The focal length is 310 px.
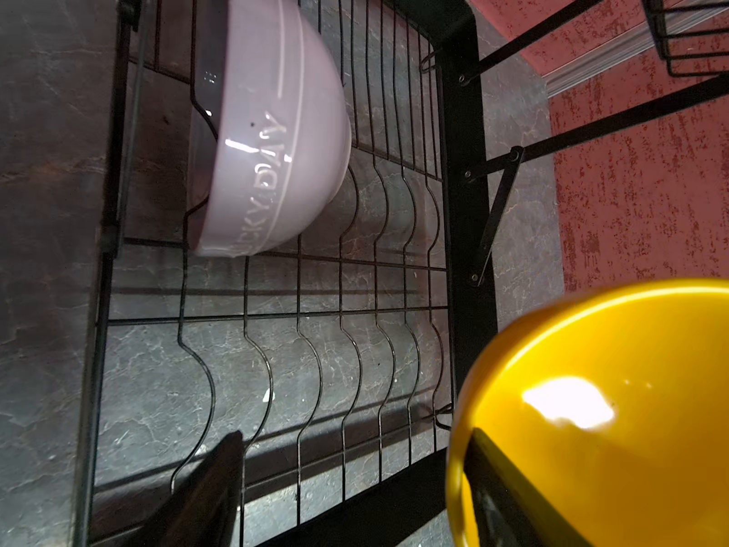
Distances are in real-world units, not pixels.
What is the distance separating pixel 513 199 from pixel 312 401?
1.410ft

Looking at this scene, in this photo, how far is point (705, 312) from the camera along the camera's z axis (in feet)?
0.292

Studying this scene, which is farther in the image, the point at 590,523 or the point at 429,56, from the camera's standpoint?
the point at 429,56

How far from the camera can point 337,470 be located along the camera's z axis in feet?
0.790

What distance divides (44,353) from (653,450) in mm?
257

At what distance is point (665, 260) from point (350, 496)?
2.127 feet

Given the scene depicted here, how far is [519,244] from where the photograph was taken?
49.4 centimetres

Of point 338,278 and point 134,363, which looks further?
point 338,278

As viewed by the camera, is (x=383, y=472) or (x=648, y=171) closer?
(x=383, y=472)

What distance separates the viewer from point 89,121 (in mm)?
160

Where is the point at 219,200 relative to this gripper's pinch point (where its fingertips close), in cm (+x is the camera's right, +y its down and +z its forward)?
(-4.5, -7.4, 0.8)

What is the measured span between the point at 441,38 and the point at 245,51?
1.025 feet

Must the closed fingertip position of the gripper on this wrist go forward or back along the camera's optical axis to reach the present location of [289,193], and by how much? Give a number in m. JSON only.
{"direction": "forward", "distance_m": 0.020}

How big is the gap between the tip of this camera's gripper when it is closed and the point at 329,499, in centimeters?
17.9

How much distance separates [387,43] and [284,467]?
37.4cm

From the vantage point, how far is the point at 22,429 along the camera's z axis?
0.135m

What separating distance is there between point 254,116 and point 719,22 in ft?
2.678

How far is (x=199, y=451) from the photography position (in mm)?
180

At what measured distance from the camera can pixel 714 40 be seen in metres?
0.521

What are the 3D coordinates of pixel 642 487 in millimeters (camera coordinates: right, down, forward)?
(98, 71, 113)

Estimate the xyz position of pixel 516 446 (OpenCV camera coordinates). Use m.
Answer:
(0.052, 0.055, 0.108)

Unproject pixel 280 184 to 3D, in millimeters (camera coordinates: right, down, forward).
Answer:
(-30, -30, 110)

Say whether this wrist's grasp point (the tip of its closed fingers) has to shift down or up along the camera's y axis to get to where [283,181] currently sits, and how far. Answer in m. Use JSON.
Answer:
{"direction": "up", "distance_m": 0.081}

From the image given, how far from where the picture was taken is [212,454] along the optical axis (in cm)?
8.0

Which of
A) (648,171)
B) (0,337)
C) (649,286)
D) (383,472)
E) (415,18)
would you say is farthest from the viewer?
(648,171)

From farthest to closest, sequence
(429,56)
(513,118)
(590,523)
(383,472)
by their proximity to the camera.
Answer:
(513,118), (429,56), (383,472), (590,523)

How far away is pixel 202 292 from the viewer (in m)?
0.188
